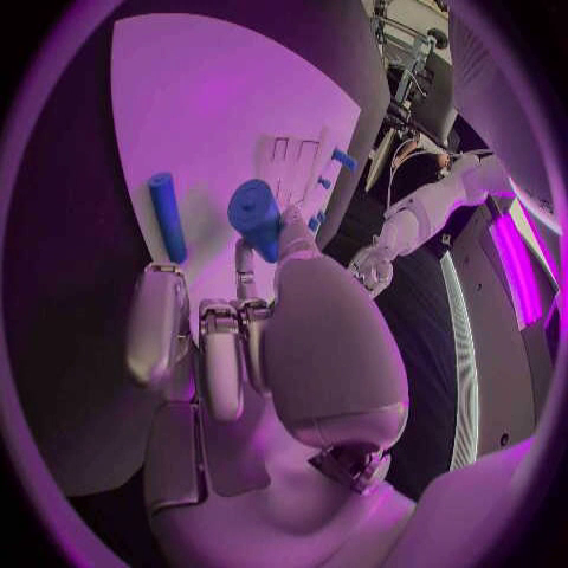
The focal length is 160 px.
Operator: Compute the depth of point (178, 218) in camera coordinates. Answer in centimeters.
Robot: 8.4 centimeters
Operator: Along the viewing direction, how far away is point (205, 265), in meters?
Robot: 0.146 meters
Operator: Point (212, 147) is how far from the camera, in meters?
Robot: 0.089 meters
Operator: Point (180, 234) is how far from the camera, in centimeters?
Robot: 9.0 centimeters
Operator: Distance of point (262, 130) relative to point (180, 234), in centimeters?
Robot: 9.6 centimeters
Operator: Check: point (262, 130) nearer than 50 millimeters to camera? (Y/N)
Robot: N
